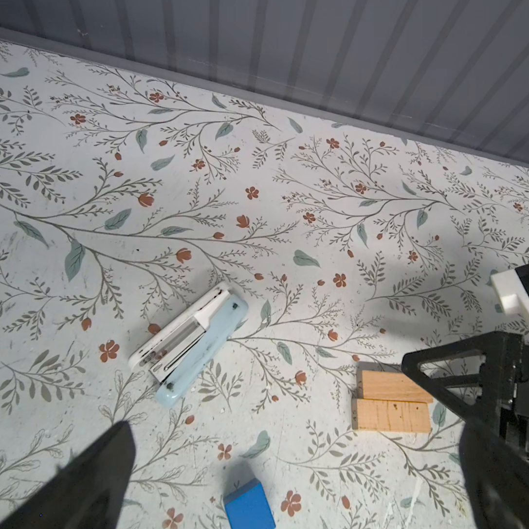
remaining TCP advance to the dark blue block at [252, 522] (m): 0.069
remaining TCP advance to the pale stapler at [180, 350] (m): 0.154
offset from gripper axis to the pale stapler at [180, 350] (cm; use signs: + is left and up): 9.5, -10.7
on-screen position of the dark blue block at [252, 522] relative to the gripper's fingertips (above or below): below
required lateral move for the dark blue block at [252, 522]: left
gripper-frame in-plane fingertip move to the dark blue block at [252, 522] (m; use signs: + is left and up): 0.030, -0.183
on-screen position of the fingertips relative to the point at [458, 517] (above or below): above
